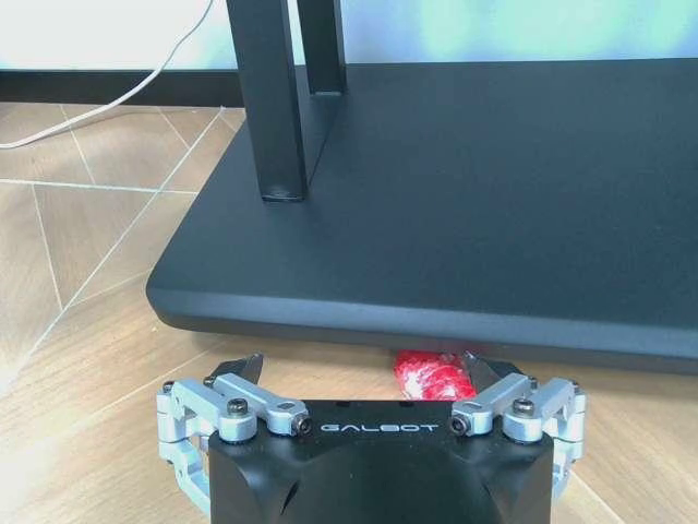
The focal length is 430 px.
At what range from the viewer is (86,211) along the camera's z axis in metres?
0.55

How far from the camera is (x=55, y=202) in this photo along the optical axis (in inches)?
22.44

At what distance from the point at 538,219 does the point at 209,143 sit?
0.49 metres

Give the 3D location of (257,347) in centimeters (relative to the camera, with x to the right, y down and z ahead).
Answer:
(-7.8, 7.4, 38.5)

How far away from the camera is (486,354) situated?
286 millimetres

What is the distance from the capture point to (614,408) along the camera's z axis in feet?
1.05

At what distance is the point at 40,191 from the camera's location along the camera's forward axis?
23.28 inches

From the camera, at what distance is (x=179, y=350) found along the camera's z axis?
39.1 centimetres

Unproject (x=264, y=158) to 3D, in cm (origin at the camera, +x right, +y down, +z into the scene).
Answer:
(-6.8, -9.1, 36.4)

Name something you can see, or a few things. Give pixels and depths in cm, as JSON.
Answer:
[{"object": "small crumpled red wrapper", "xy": [433, 374], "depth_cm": 31.7}]

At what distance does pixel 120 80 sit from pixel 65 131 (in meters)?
0.12

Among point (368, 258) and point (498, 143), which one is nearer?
point (368, 258)

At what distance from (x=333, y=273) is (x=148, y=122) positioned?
54.7 centimetres

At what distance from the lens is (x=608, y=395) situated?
327mm

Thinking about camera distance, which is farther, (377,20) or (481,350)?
(377,20)

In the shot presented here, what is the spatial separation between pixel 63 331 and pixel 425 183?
380 mm

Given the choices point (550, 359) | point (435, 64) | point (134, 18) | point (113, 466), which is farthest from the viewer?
point (134, 18)

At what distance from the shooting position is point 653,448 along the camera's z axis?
300 millimetres
